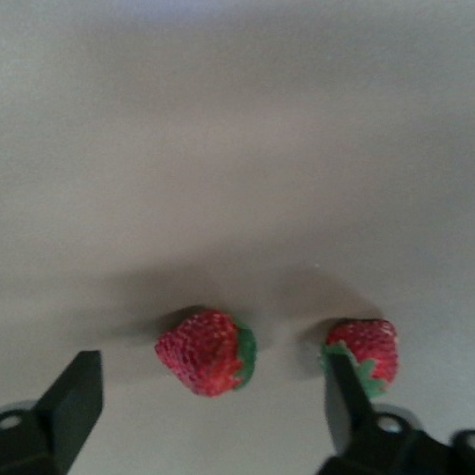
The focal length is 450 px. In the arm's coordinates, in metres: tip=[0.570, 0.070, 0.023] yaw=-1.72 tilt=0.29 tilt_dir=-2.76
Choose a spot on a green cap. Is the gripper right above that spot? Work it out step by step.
Green cap: at (247, 355)
Spot straight below the gripper: (217, 367)
Offset right in the image ~ 0.012 m
Offset up in the image ~ 0.000 m
Image right, in the arm's axes = (cos(yaw), sin(yaw)) = (cos(-1.72), sin(-1.72)) = (-0.149, -0.989)
Image up, in the arm's axes = (-sin(yaw), cos(yaw)) = (0.989, -0.149)
Move = offset right * image right + offset up * image up = 0.012 * (-0.149, -0.989) + 0.000 * (0.989, -0.149) = (-0.002, -0.012) m
New position = tip + move = (0.570, 0.070) + (-0.002, -0.012) = (0.568, 0.058) m
Distance to move = sqrt((-0.002)**2 + (-0.012)**2) = 0.012 m
Lined up (within 0.02 m)? 0.012 < 0.02, so yes
